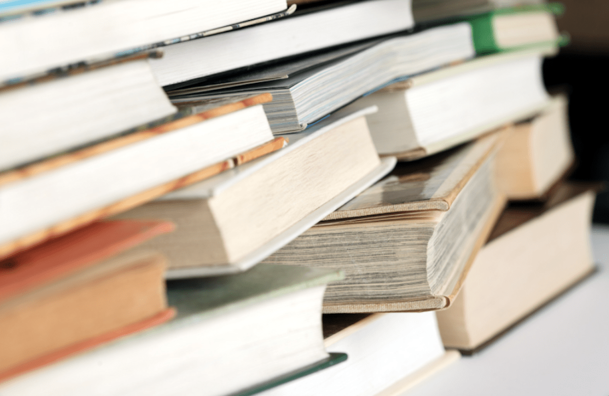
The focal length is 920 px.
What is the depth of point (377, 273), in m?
0.520
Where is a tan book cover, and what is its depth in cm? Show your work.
Pixel: (406, 234)
Edges: (324, 299), (501, 139)
Size in the image = sqrt((501 - 324)^2 + (299 - 139)^2) = 239 px
Actual size ≈ 13.7 cm
Distance from the camera = focal length * actual size / size in the image = 920 * 13.7 / 239 = 52.7 cm
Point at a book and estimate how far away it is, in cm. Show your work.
Pixel: (348, 76)
Edges: (175, 103), (470, 40)
Size in the image = sqrt((470 - 175)^2 + (103 - 40)^2) = 302 px
Actual size ≈ 18.4 cm
Distance from the camera = focal length * actual size / size in the image = 920 * 18.4 / 302 = 56.1 cm
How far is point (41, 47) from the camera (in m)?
0.409
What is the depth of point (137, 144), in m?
0.421
